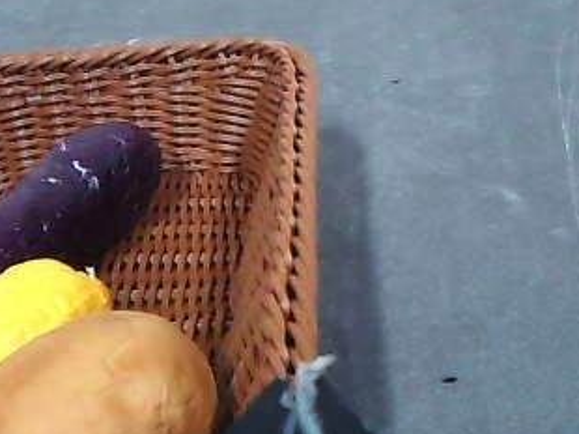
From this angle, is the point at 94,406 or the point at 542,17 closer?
the point at 94,406

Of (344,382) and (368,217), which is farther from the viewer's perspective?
(368,217)

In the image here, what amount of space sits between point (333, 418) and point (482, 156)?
0.313 metres

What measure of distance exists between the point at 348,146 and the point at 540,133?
0.096m

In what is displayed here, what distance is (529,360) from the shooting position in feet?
0.956

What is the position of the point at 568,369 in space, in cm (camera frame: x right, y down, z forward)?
(9.6, 5.2, 28.6)

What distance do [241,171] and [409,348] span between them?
0.128 metres

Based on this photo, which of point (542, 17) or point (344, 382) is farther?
point (542, 17)

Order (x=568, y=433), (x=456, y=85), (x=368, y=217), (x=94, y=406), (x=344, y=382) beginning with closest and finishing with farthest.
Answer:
(x=94, y=406) < (x=568, y=433) < (x=344, y=382) < (x=368, y=217) < (x=456, y=85)

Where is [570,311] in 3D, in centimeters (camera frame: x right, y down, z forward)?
(10.4, 3.5, 31.1)

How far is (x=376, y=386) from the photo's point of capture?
0.944ft

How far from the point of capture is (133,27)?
58.8 cm

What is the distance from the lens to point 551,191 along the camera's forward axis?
37.7 centimetres

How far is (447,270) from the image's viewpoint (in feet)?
1.103

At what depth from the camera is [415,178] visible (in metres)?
0.396

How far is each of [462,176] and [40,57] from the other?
0.659 feet

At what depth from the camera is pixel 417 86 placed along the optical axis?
1.555 feet

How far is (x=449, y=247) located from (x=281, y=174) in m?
0.100

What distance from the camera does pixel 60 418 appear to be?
19.8 cm

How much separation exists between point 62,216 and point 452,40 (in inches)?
11.79

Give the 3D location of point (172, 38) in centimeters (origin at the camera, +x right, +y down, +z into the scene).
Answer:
(-7.8, -11.9, 56.6)

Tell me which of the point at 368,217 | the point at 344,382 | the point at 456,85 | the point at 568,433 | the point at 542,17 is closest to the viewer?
the point at 568,433

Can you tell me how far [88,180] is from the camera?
325 mm
